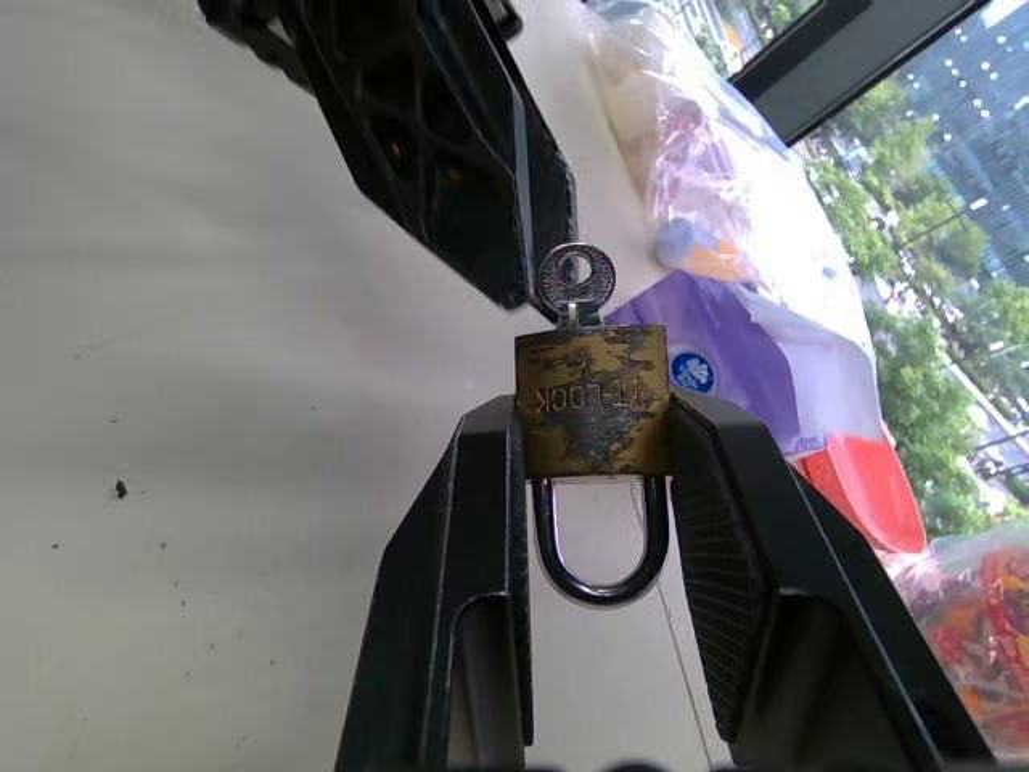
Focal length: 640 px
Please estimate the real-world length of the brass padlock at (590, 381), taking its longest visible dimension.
Approximately 57 mm

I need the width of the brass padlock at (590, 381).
Approximately 21 mm

